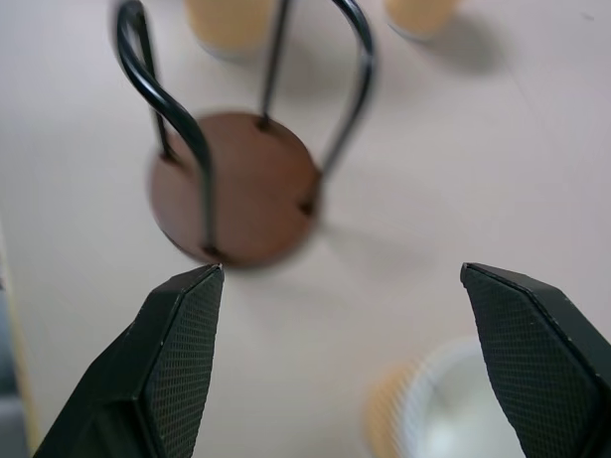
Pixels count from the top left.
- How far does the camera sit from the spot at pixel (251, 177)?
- 24.7 cm.
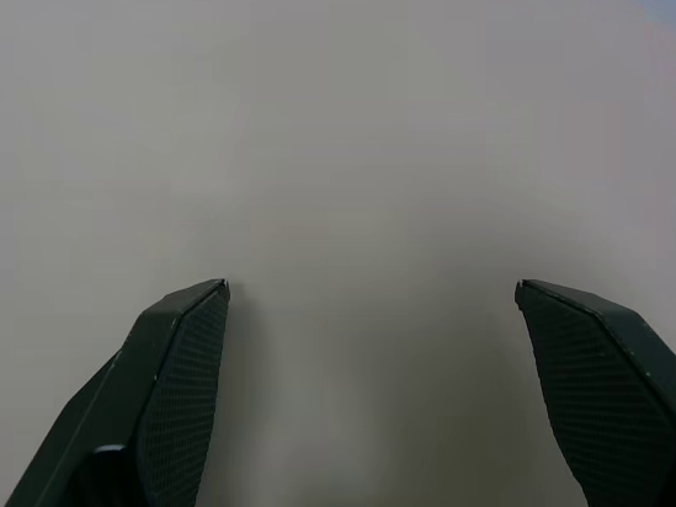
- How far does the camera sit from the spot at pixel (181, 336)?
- 7.1 cm.
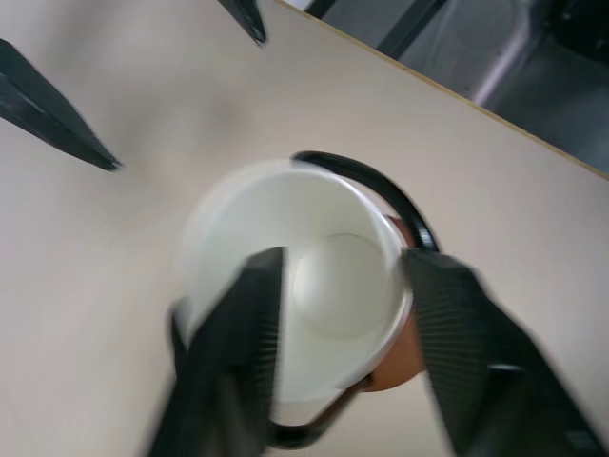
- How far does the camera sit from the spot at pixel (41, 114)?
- 11.6 cm.
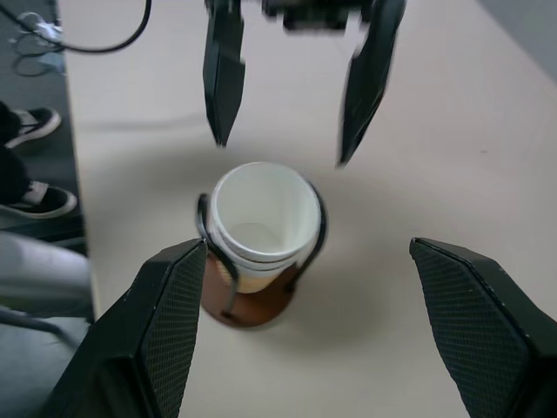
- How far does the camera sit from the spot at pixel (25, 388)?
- 90.0 cm.
